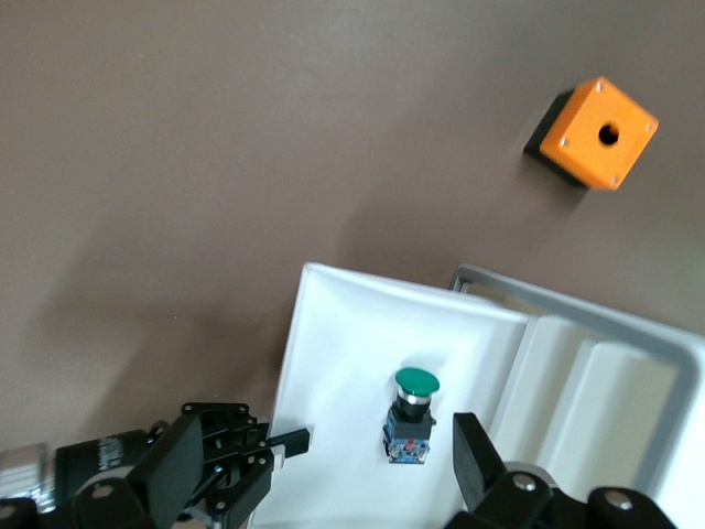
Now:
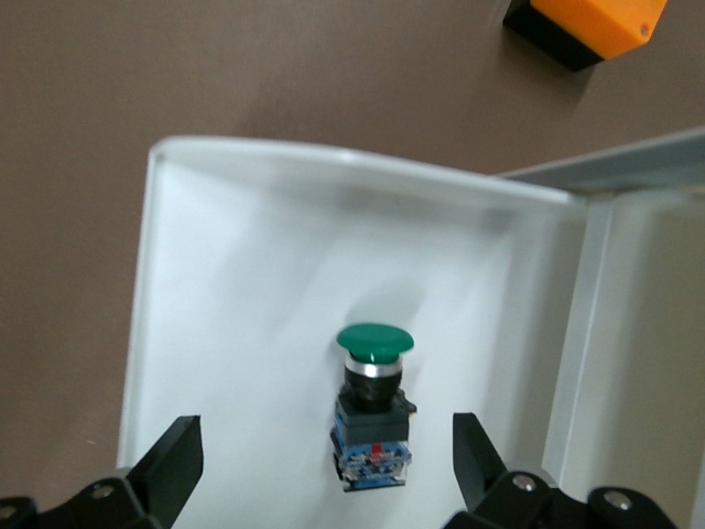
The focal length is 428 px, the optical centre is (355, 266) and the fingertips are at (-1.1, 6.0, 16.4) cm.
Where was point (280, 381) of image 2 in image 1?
[357, 395]
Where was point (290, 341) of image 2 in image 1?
[366, 373]
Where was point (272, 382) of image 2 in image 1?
[352, 395]
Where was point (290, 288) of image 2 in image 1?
[371, 348]
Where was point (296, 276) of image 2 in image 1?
[376, 341]
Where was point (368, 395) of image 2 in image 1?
[409, 412]
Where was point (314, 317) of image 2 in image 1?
[381, 362]
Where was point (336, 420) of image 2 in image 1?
[388, 421]
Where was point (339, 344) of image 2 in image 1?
[396, 381]
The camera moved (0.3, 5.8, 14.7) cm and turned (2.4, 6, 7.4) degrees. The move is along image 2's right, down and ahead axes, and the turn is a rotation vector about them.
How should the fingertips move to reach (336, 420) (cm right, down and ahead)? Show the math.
Match in image 1: (388, 421)
Lens distortion: too large to triangulate
Depth by eye ≈ 23.6 cm
Right of the camera = (x − centre x) × depth / focal length = (336 − 355) × 23.6 / 428 = -1.0 cm
Down from the camera = (y − centre y) × depth / focal length = (420 − 266) × 23.6 / 428 = 8.5 cm
Offset = (right, down, depth) − fingertips = (-1.0, 8.5, 23.6) − (-1.1, 6.0, 16.4) = (0.1, 2.5, 7.2) cm
Between the fingers? no
